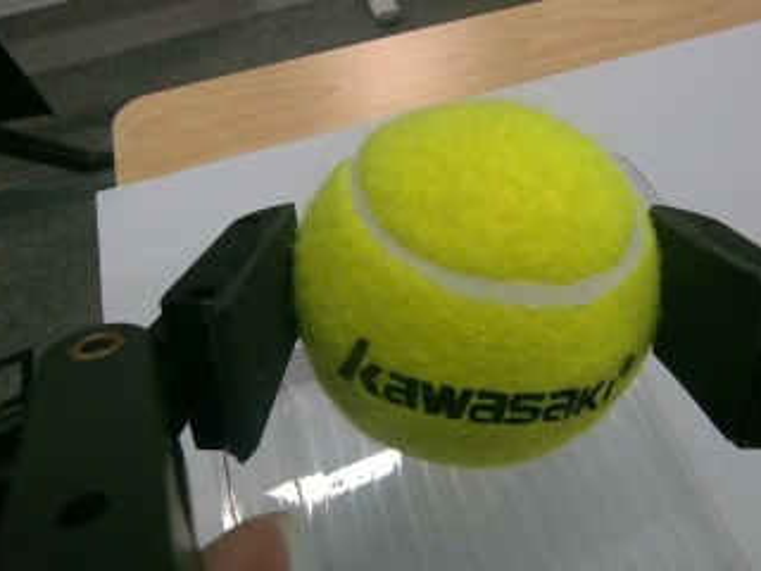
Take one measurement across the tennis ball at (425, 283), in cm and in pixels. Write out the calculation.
True span ~ 6.7 cm
Endpoints: (296, 283), (657, 283)
Span in the image = 657 - 296 = 361 px
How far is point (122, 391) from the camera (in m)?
0.066
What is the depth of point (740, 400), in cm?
8.3
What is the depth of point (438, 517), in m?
0.199
